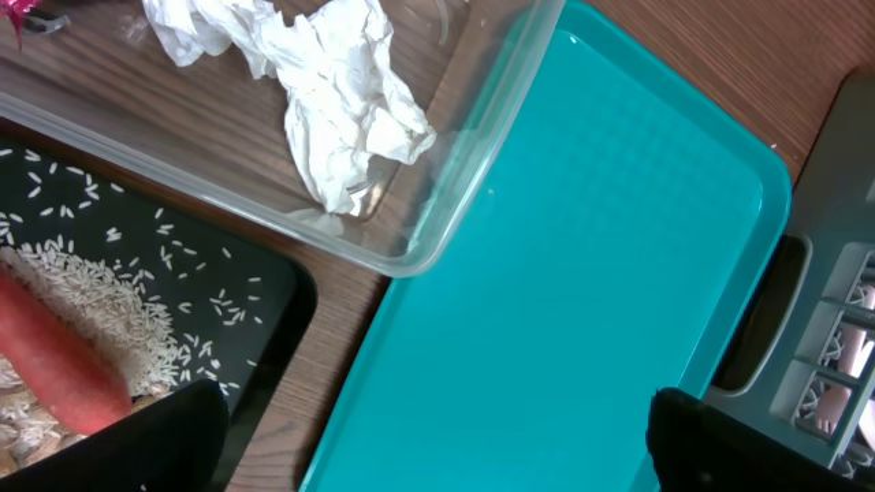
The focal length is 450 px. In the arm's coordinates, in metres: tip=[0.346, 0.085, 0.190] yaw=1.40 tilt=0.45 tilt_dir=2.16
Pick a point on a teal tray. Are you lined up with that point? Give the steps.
Teal tray: at (572, 309)
Going straight down, the gripper lands at: (334, 255)
Gap right in the picture: about 0.179 m
Gap up in the picture: about -0.052 m
Picture right, in the arm's axes = (cos(yaw), sin(yaw)) = (cos(1.40), sin(1.40)) = (0.170, 0.985)
Picture up, in the arm's axes = (-sin(yaw), cos(yaw)) = (-0.985, 0.170)
Move = gap right * picture right + gap up * picture up = 0.179 * (0.170, 0.985) + (-0.052) * (-0.985, 0.170) = (0.082, 0.167) m
Goal = tip + move = (0.346, 0.085) + (0.082, 0.167) = (0.428, 0.252) m
Length of the move = sqrt(0.082^2 + 0.167^2) = 0.186 m
Lined up (within 0.02 m)? 0.186 >= 0.02, so no
